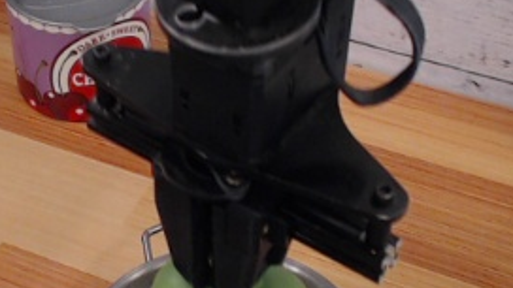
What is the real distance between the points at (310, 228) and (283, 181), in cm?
2.1
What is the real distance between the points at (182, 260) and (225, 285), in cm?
1.6
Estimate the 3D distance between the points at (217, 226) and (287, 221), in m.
0.040
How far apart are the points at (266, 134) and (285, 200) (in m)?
0.026
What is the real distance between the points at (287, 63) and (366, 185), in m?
0.038
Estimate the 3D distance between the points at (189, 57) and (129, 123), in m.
0.054
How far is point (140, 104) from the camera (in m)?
0.314
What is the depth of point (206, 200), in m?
0.333
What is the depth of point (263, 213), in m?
0.307
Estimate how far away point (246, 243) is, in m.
0.317
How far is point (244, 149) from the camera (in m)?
0.294
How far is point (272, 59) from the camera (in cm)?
27.3
